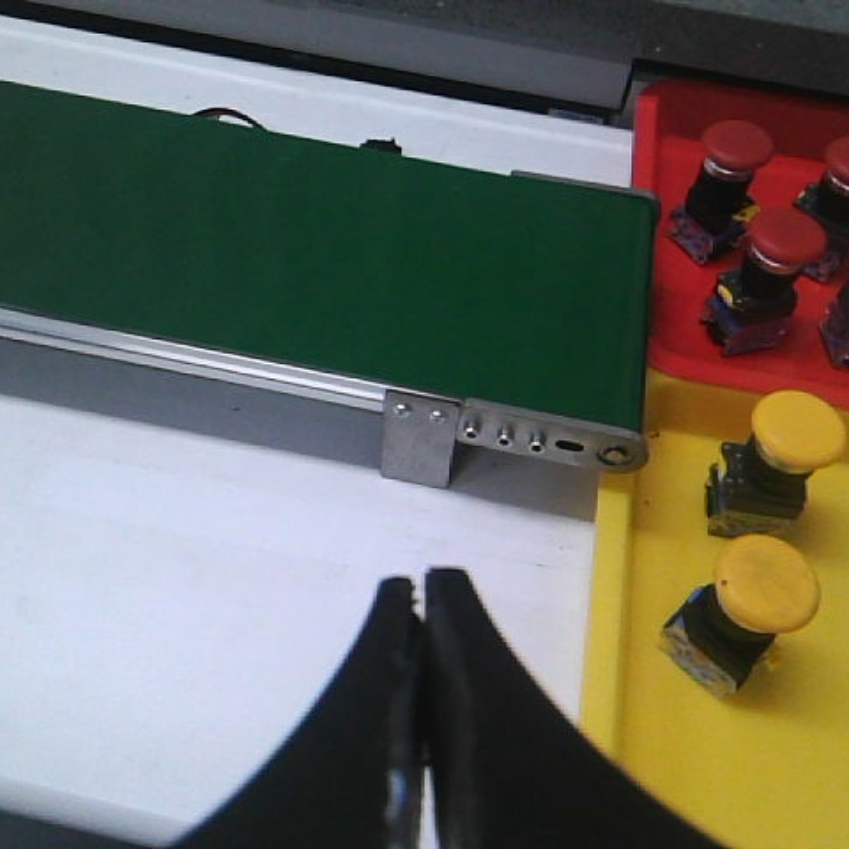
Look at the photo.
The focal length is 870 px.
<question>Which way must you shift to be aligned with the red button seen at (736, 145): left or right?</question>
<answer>Compared with the jaws, the red button seen at (736, 145) is off to the right.</answer>
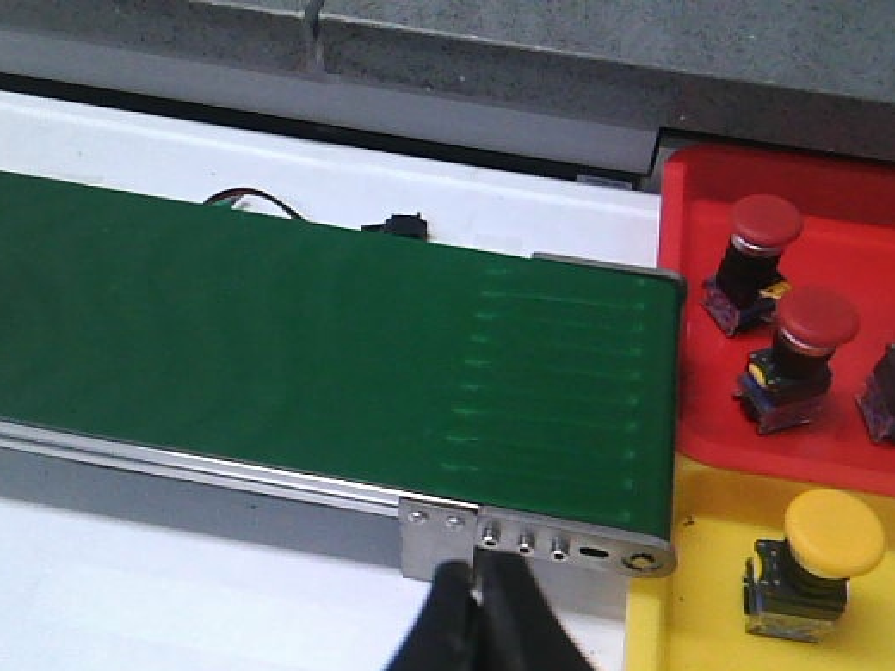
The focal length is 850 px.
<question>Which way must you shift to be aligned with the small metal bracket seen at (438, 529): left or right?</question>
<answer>Compared with the jaws, the small metal bracket seen at (438, 529) is off to the left.</answer>
